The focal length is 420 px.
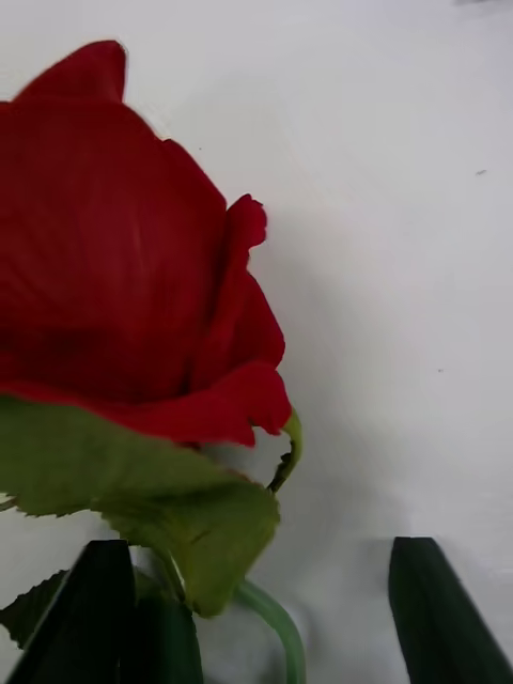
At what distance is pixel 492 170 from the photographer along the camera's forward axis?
4.27 inches

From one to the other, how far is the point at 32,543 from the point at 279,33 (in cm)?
16.0

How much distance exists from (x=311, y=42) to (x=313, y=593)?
5.87 inches

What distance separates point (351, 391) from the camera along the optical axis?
109 millimetres

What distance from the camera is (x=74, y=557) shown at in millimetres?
114

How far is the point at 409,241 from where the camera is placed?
0.11 m

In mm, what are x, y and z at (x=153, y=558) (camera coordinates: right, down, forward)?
(-26, 58, 112)

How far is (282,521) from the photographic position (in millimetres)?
108

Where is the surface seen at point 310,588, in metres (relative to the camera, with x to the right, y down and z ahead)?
(0.015, 0.062, 0.106)

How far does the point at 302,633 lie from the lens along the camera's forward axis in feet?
0.35

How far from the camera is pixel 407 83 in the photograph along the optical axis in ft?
0.37

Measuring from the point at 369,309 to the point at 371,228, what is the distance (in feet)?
0.07

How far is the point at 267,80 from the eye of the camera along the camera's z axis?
118mm

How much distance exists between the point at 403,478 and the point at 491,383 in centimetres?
3.3

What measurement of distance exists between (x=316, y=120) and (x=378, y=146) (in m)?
0.02

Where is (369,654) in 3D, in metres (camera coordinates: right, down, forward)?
(0.029, 0.078, 0.103)

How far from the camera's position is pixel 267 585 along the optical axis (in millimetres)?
107
